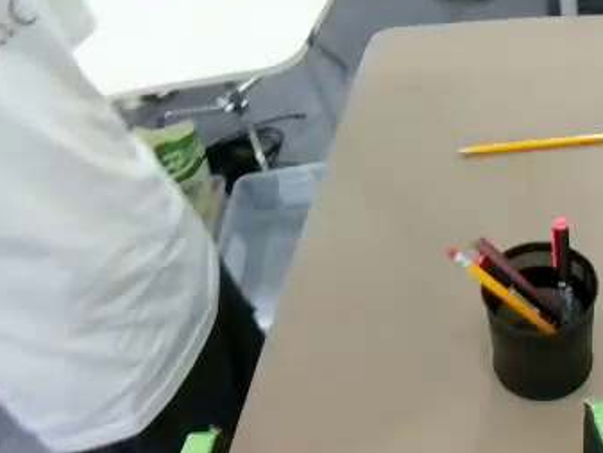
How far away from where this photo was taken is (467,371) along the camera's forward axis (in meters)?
0.514

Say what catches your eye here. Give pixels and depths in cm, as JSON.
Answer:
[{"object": "holder", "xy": [541, 339], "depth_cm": 41.4}]

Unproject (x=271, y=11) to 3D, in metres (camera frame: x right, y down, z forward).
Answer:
(-0.059, -0.370, 1.086)

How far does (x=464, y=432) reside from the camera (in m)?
0.479

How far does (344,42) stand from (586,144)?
2.224 meters

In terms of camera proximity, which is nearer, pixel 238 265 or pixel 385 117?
pixel 385 117

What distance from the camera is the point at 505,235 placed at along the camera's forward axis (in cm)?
59.7

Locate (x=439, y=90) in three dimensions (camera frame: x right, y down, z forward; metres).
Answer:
(0.168, -0.171, 0.784)

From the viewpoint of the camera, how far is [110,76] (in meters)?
1.121

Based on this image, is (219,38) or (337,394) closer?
(337,394)

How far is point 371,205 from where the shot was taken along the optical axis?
681mm

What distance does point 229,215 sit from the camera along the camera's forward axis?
2.018 metres

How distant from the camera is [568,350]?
42.8 cm

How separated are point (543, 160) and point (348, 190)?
213 mm

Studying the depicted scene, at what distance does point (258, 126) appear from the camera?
2524 mm

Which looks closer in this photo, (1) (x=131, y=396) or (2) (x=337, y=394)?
(2) (x=337, y=394)

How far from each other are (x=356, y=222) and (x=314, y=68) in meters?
0.638

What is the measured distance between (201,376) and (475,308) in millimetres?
385
